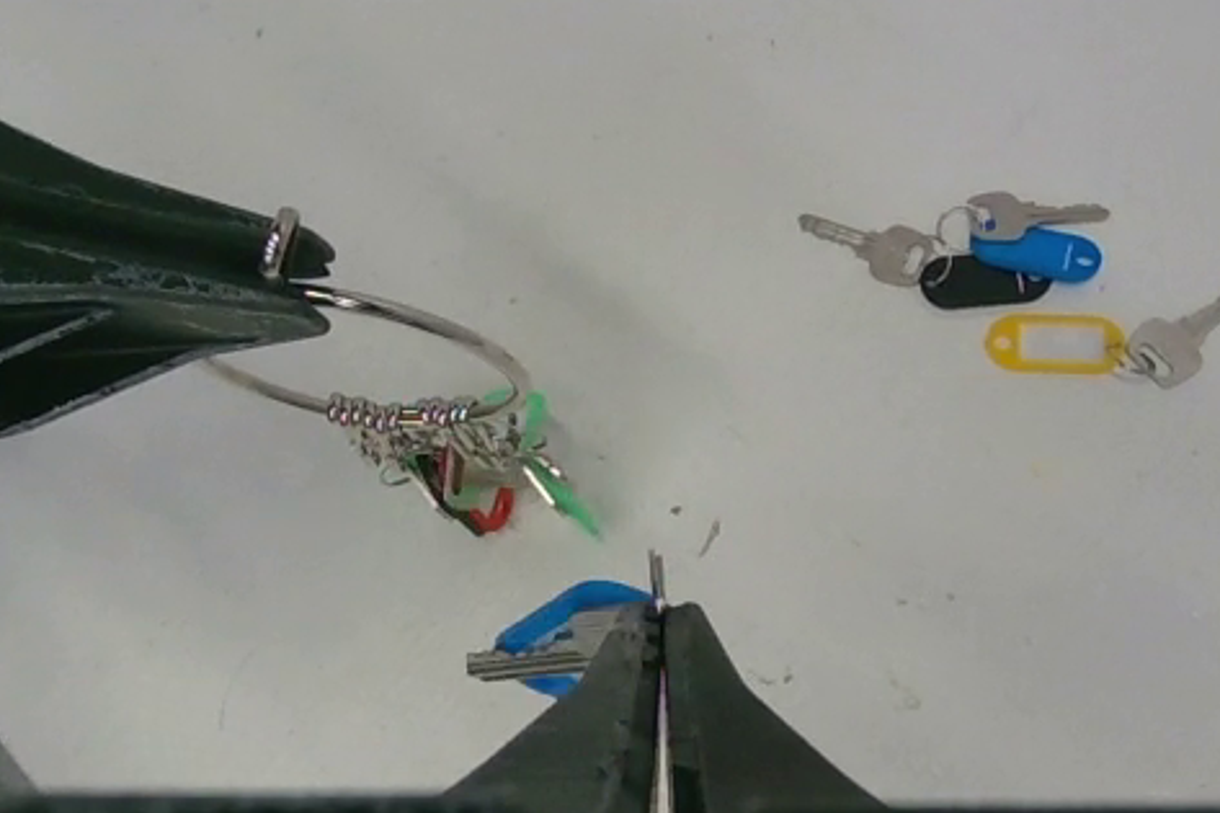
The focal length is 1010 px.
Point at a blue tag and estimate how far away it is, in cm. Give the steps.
Location: (1051, 254)
Edges: (973, 239), (1100, 263)
Apparent size = sqrt((1100 - 973)^2 + (263 - 239)^2) = 129 px
Real size: about 4.7 cm
Depth = focal length * real size / apparent size = 1010 * 4.7 / 129 = 36.8 cm
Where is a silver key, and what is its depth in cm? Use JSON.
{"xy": [896, 254], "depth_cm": 38.4}
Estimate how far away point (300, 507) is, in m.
0.384
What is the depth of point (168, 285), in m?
0.174
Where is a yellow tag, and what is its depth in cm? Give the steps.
Location: (1022, 341)
Edges: (986, 344), (1123, 344)
Apparent size = 1123 - 986 = 137 px
Real size: about 4.9 cm
Depth = focal length * real size / apparent size = 1010 * 4.9 / 137 = 36.1 cm
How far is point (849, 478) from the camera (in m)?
0.362
